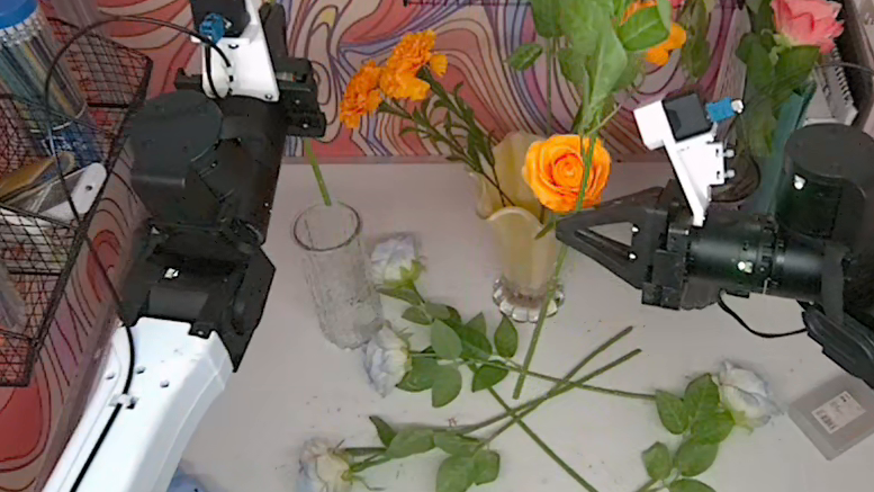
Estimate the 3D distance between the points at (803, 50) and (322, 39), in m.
0.620
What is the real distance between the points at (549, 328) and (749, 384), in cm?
25.1
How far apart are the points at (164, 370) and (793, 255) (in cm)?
40.8
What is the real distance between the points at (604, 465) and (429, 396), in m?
0.221
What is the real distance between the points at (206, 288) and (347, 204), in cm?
39.6
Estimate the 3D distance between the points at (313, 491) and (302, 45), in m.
0.591
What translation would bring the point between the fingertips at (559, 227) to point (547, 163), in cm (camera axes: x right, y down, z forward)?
-0.8, -5.3, 4.0
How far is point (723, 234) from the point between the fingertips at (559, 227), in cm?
12.5
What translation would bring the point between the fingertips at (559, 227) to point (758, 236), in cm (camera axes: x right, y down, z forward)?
13.2, 0.7, -6.5
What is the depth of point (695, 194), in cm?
56.5
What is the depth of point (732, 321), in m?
0.597
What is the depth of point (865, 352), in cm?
50.1
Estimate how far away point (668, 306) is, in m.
0.569
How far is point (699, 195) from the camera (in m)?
0.576
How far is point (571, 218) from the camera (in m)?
0.617
